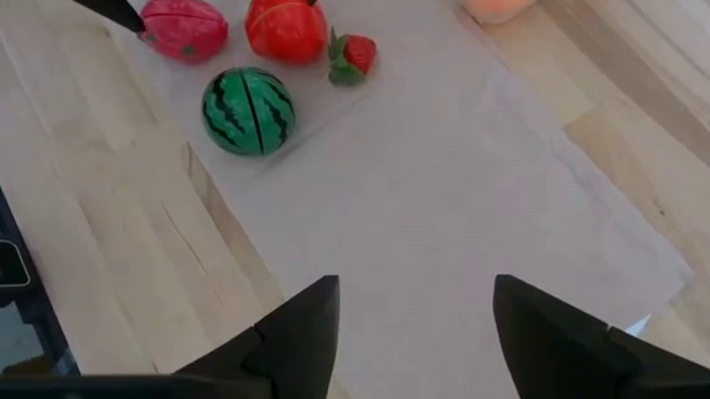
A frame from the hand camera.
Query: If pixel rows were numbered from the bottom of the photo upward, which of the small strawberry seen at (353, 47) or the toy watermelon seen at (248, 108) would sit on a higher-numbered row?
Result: the small strawberry
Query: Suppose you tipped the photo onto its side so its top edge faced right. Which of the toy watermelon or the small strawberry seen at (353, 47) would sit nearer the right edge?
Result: the small strawberry
